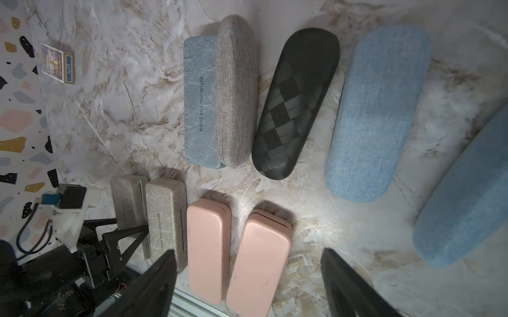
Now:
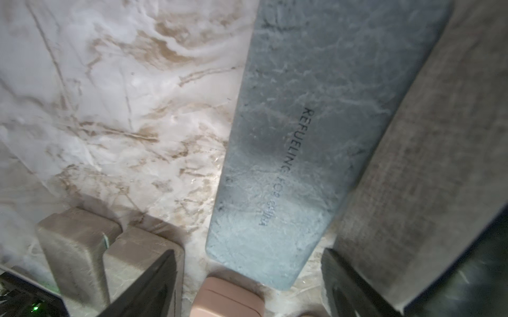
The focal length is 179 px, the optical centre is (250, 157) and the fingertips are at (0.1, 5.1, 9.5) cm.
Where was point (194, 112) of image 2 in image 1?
[180, 103]
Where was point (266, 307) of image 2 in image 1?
[232, 213]
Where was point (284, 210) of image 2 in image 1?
[205, 120]
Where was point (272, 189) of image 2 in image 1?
[200, 112]
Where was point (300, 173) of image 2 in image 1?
[205, 101]
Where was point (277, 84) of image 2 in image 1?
[191, 73]
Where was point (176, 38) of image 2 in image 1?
[170, 76]
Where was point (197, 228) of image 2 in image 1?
[189, 166]
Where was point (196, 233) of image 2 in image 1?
[189, 170]
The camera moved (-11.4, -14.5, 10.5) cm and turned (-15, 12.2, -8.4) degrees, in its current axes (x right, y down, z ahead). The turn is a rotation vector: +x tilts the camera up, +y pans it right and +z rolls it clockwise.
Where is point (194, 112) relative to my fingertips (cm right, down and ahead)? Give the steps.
Match in image 1: (180, 103)
Lens distortion: small
Without the rotation = (180, 103) rotated by (15, -12.2, 8.4) degrees = (132, 19)
Shift in y = 19 - 112 = -93 px
Pixels from centre = 19 - 157 = -138 px
Depth = (focal length * move down - pixels from centre * move ahead) / shift = (179 * (-14.5) - (-138) * 10.5) / (-93) = (-2595.5 - (-1449)) / (-93) = -1146.5 / (-93) = 12.3 cm
Right of the camera: about -3.9 cm
Down from the camera: about -2.9 cm
From the fingertips = (right, down, depth) - fingertips = (-3.9, -2.9, 12.3) - (0.1, 5.1, 9.5) = (-4.0, -8.0, 2.8) cm
Between the fingers? no
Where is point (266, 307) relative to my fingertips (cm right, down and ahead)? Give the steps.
Match in image 1: (232, 213)
Lens distortion: small
Without the rotation = (232, 213) rotated by (15, -12.2, 8.4) degrees = (189, 160)
Shift in y = 160 - 307 = -147 px
Pixels from centre = 160 - 157 = 3 px
Depth = (focal length * move down - pixels from centre * move ahead) / shift = (179 * (-14.5) - 3 * 10.5) / (-147) = (-2595.5 - 31.5) / (-147) = -2627 / (-147) = 17.9 cm
Right of the camera: about 1.6 cm
Down from the camera: about 14.0 cm
From the fingertips = (right, down, depth) - fingertips = (1.6, 14.0, 17.9) - (0.1, 5.1, 9.5) = (1.5, 8.9, 8.4) cm
Between the fingers? no
